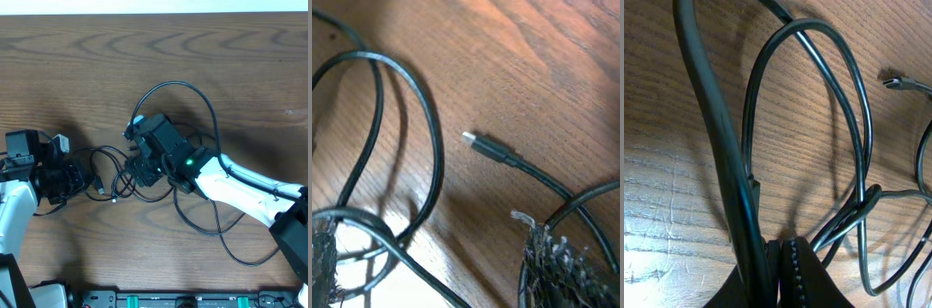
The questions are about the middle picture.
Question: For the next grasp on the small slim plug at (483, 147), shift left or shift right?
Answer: right

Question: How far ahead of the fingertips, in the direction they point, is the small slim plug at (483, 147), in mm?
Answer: 65

